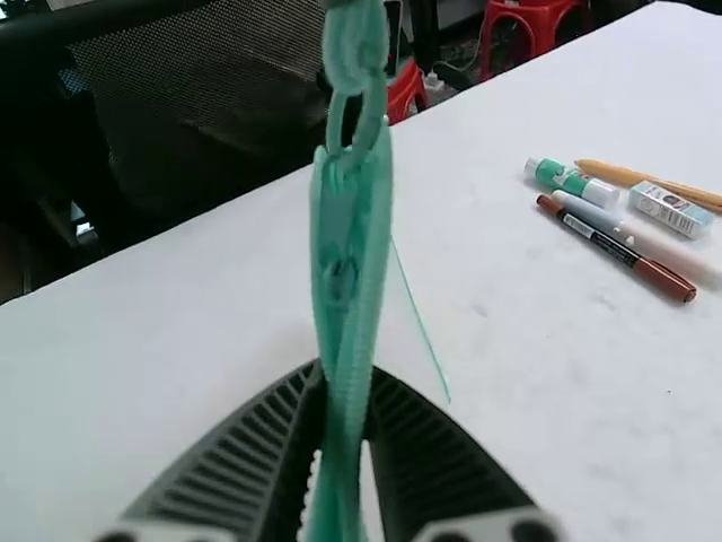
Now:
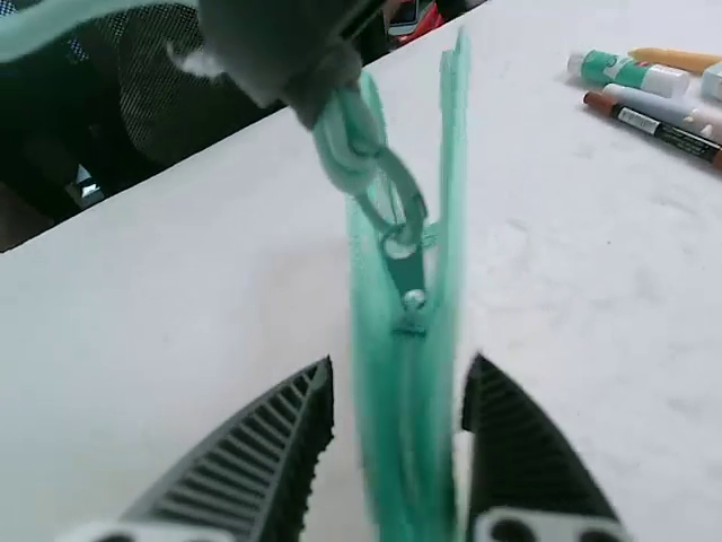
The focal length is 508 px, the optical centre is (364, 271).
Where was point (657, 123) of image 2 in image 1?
[592, 230]
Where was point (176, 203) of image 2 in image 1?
[174, 260]
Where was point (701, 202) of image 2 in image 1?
[623, 304]
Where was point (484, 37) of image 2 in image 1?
[455, 130]
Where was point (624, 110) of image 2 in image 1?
[567, 215]
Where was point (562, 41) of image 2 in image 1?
[520, 142]
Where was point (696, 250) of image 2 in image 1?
[617, 345]
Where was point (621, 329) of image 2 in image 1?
[557, 408]
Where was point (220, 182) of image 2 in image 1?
[216, 243]
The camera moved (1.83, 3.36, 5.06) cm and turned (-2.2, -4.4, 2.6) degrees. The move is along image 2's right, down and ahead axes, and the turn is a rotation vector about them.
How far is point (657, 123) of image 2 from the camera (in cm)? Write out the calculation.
Same point in image 1: (592, 230)
Lens distortion: small
With the camera's turn undone = (592, 230) rotated by (2.2, 4.4, -2.6) degrees = (639, 197)
Parallax in y = 197 - 123 = 74 px
Pixels from centre = 197 - 271 = -74 px
Depth = (focal length * move down - pixels from centre * move ahead) / parallax = (508 * 3.36 - (-74) * 5.06) / 74 = (1706.88 - (-374.44)) / 74 = 2081.32 / 74 = 28.1 cm
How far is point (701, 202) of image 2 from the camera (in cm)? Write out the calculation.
Same point in image 1: (623, 304)
Lens distortion: small
With the camera's turn undone = (623, 304) rotated by (2.2, 4.4, -2.6) degrees = (675, 272)
Parallax in y = 272 - 202 = 70 px
Pixels from centre = 272 - 271 = 1 px
Depth = (focal length * move down - pixels from centre * move ahead) / parallax = (508 * 3.36 - 1 * 5.06) / 70 = (1706.88 - 5.06) / 70 = 1701.82 / 70 = 24.3 cm
